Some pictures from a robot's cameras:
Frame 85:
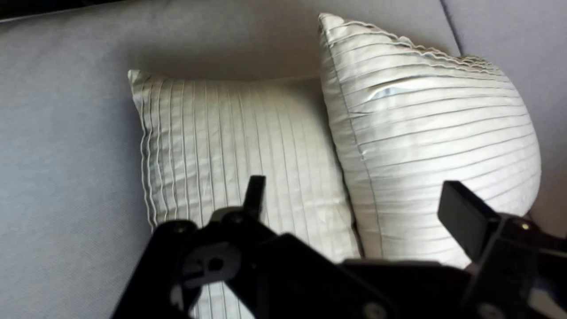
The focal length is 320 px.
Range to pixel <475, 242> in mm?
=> roughly 130 mm
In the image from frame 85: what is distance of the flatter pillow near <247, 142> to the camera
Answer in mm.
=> roughly 334 mm
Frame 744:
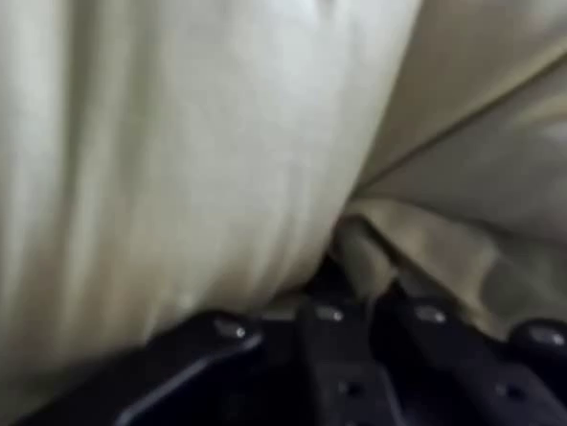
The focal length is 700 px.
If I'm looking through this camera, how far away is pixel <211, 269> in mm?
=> roughly 119 mm
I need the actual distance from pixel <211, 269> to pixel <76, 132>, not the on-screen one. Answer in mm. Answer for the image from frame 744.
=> roughly 34 mm
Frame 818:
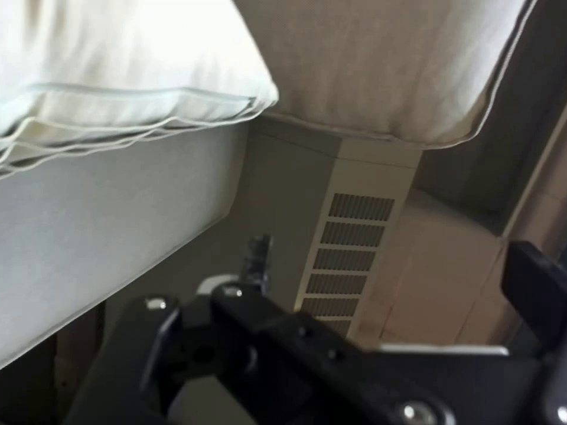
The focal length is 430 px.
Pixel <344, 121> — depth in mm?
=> roughly 409 mm
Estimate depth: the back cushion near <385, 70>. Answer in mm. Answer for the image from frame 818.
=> roughly 367 mm
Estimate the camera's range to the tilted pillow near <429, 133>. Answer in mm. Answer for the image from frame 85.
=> roughly 307 mm
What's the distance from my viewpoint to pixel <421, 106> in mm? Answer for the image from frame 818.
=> roughly 376 mm
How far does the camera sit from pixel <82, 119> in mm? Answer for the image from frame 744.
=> roughly 99 mm
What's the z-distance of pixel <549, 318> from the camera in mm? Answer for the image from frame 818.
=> roughly 128 mm
